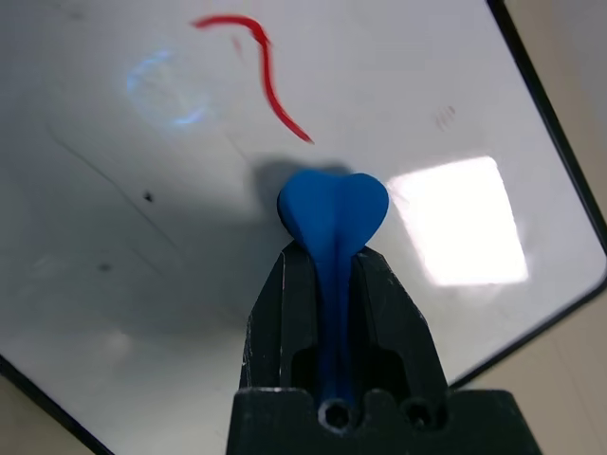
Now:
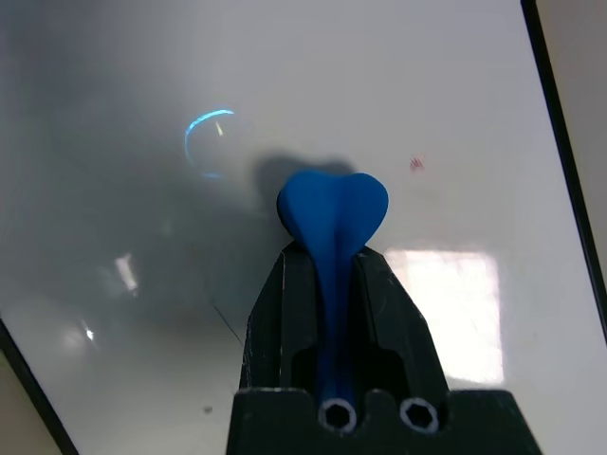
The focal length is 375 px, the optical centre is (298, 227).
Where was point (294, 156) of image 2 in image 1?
moved
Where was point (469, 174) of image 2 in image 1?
out of view
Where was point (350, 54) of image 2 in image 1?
out of view
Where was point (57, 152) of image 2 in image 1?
out of view
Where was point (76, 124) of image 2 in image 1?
out of view
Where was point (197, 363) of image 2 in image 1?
[118, 233]
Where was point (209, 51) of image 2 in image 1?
out of view
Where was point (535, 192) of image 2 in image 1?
out of view
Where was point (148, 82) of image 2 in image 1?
out of view
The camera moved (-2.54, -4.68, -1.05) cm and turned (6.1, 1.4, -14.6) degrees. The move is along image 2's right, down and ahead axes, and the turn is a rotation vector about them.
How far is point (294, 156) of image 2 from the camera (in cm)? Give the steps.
Match in image 1: it moved, so can't triangulate
Depth ≈ 11.9 cm
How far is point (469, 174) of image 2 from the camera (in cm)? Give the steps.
Match in image 1: out of view, so can't triangulate
Depth ≈ 12.3 cm
